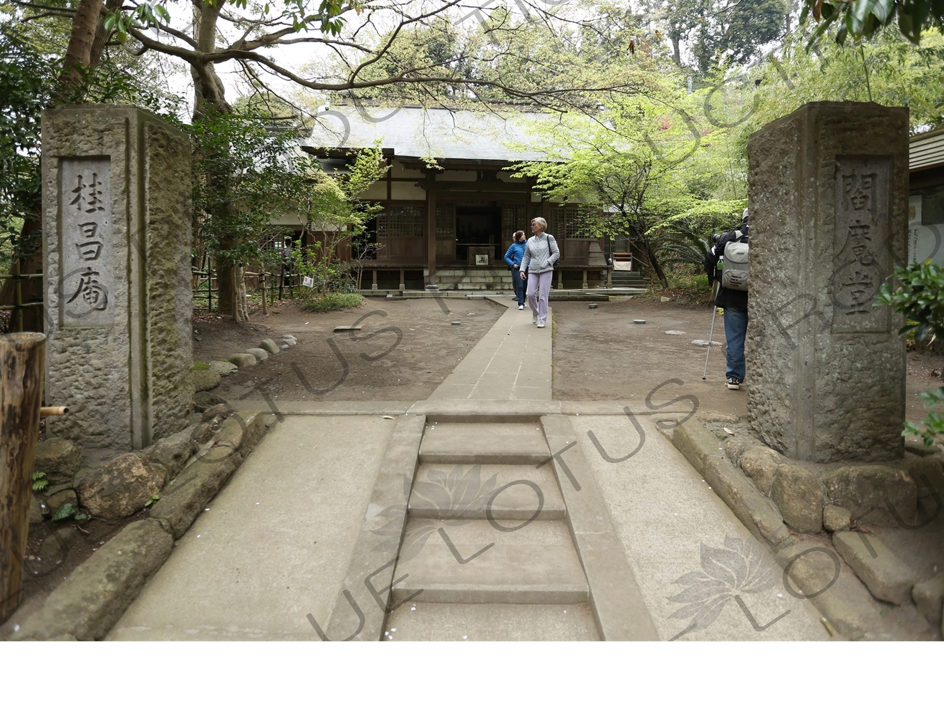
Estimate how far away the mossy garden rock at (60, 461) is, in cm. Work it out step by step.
Edges: (34, 461), (80, 461)
Actual span ≈ 24.7 cm
Span in pixels = 80 - 34 = 46 px
Focal length ≈ 560 px
Distance from the camera = focal length × actual span / span in pixels = 560 × 24.7 / 46 = 300.7 cm
